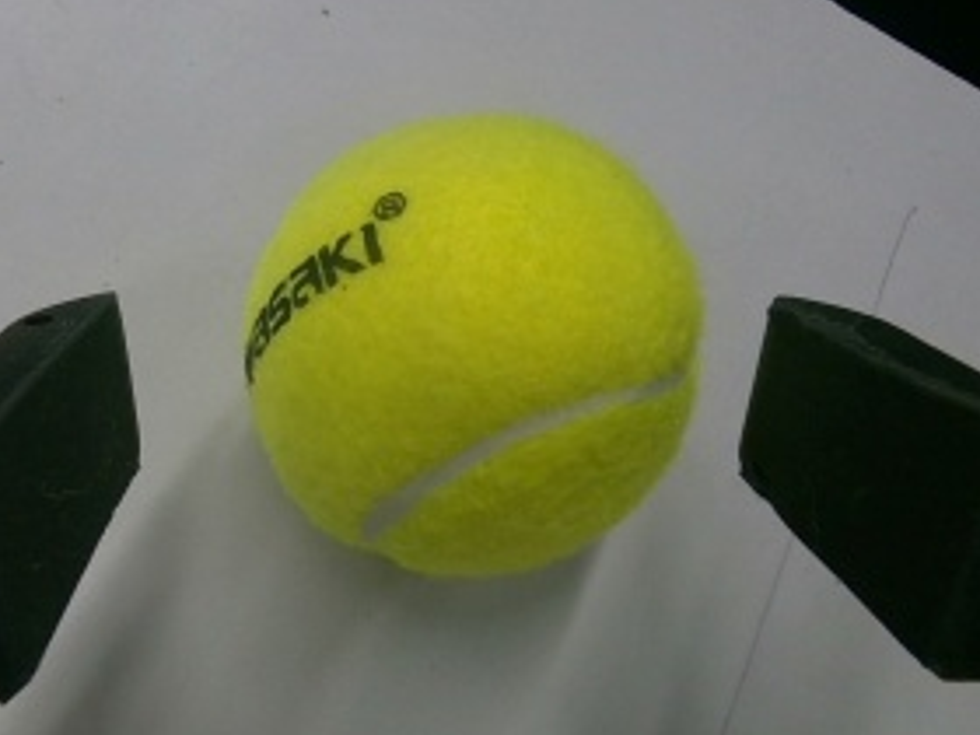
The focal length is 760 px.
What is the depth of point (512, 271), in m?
0.08
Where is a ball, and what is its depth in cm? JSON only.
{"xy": [474, 341], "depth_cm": 8.3}
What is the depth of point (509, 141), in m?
0.09
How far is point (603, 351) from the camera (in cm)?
8.6
